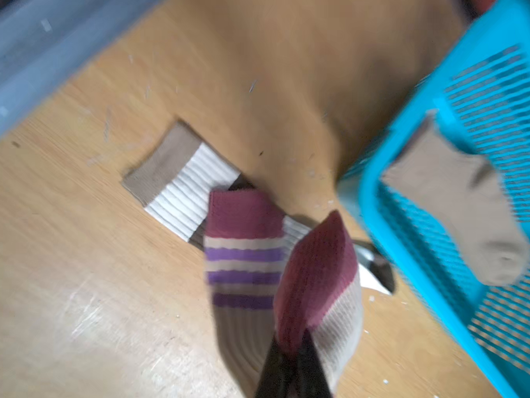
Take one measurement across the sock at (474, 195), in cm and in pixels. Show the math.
True size: about 9.9 cm
Opposite edges: (443, 226), (497, 174)
Size in the image = sqrt((497 - 443)^2 + (226 - 174)^2) = 75 px
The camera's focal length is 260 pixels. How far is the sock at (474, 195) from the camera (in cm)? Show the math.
Depth = focal length * true size / size in the image = 260 * 9.9 / 75 = 34.3 cm
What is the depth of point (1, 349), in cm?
19.7
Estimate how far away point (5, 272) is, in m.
0.20
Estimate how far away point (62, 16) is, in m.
0.21
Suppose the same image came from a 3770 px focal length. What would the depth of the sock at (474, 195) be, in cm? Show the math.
Depth = focal length * true size / size in the image = 3770 * 9.9 / 75 = 497.6 cm
